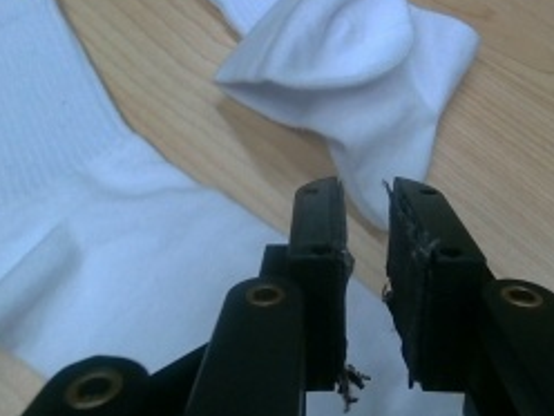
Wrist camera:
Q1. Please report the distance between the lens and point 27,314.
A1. 16.5 centimeters

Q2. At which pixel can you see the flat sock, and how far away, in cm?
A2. 34,209, 17.9 centimeters

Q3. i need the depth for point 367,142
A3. 16.6 centimeters

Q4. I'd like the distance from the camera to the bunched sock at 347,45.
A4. 17.1 centimeters

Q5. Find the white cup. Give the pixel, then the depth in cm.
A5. not in the image

